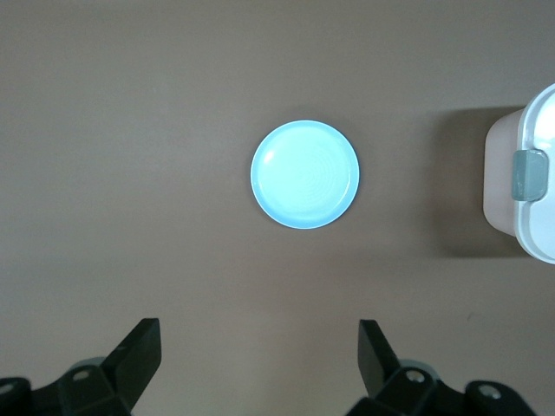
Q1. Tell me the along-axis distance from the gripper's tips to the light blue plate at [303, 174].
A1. 43.5 cm

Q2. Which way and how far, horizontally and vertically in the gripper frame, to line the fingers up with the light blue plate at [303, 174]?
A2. 5.1 cm to the right; 8.9 cm up

